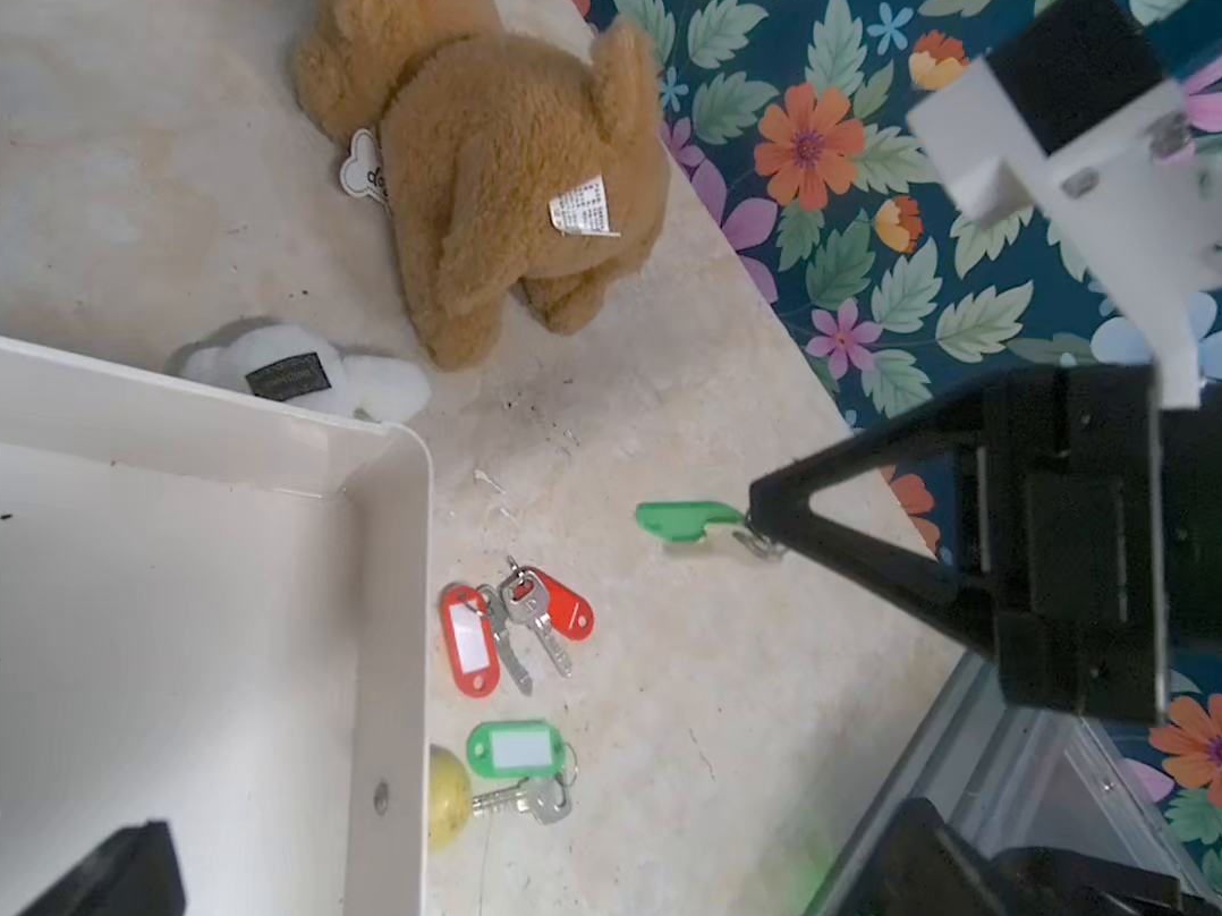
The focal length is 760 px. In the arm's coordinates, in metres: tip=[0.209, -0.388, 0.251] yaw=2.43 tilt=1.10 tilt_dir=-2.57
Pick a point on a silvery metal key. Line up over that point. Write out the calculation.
Silvery metal key: pixel (525, 595)
Spot straight below the gripper: (262, 901)
Error right in the image ≈ 0.117 m
Error up in the image ≈ 0.128 m
Image right, in the arm's axes = (cos(yaw), sin(yaw)) = (cos(2.43), sin(2.43)) = (-0.757, 0.653)
Image up, in the arm's axes = (-sin(yaw), cos(yaw)) = (-0.653, -0.757)
Move = error right * image right + error up * image up = 0.117 * (-0.757, 0.653) + 0.128 * (-0.653, -0.757) = (-0.172, -0.020) m
Goal = tip + move = (0.209, -0.388) + (-0.172, -0.020) = (0.037, -0.408) m
Length of the move = sqrt((-0.172)^2 + (-0.020)^2) = 0.173 m
Lined up before the move (within 0.02 m)? 0.173 >= 0.02, so no
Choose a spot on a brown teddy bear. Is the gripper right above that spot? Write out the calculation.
Brown teddy bear: pixel (494, 119)
Spot straight below the gripper: (262, 901)
Error right in the image ≈ 0.036 m
Error up in the image ≈ 0.289 m
Image right, in the arm's axes = (cos(yaw), sin(yaw)) = (cos(2.43), sin(2.43)) = (-0.757, 0.653)
Image up, in the arm's axes = (-sin(yaw), cos(yaw)) = (-0.653, -0.757)
Move = error right * image right + error up * image up = 0.036 * (-0.757, 0.653) + 0.289 * (-0.653, -0.757) = (-0.216, -0.195) m
Goal = tip + move = (0.209, -0.388) + (-0.216, -0.195) = (-0.007, -0.583) m
Length of the move = sqrt((-0.216)^2 + (-0.195)^2) = 0.291 m
Lined up (within 0.02 m)? 0.291 >= 0.02, so no
